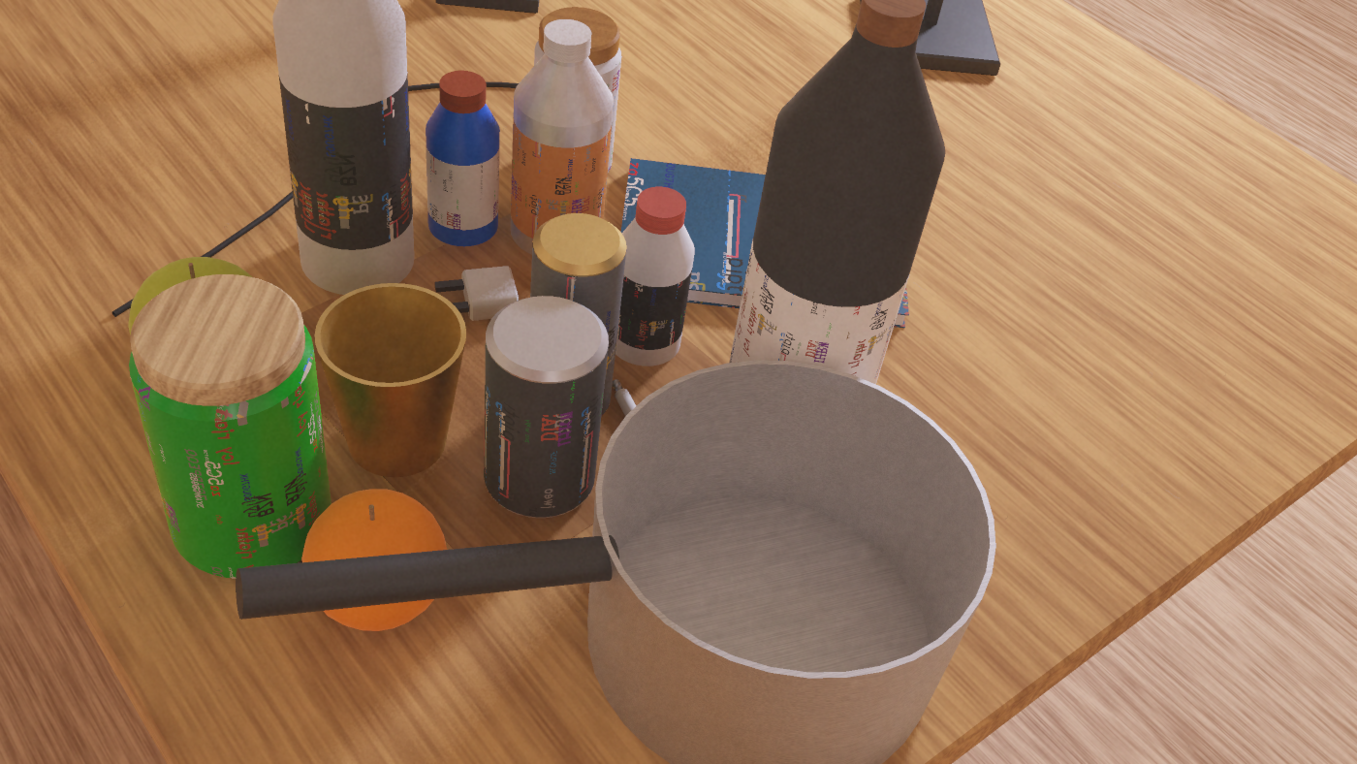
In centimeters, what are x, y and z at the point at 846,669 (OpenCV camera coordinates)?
(9.2, 15.7, 74.9)

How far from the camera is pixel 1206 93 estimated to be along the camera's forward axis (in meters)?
1.21

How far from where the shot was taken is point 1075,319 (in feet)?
3.21

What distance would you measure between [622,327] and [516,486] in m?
0.15

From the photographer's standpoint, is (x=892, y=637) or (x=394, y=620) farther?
(x=892, y=637)

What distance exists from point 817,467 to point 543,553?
21.9cm

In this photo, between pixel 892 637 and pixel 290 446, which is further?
pixel 892 637

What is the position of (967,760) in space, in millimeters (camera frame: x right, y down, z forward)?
(309, 404, 1467)

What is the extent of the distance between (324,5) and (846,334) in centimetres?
34.5

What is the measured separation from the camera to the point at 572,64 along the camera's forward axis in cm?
87.1

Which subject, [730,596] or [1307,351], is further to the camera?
[1307,351]

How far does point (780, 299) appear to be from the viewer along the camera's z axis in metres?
0.74

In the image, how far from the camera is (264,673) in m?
0.71

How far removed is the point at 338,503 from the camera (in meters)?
0.72

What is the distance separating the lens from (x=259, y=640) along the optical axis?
2.384 ft

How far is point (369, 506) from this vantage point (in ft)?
2.29

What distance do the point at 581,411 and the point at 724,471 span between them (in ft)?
0.35
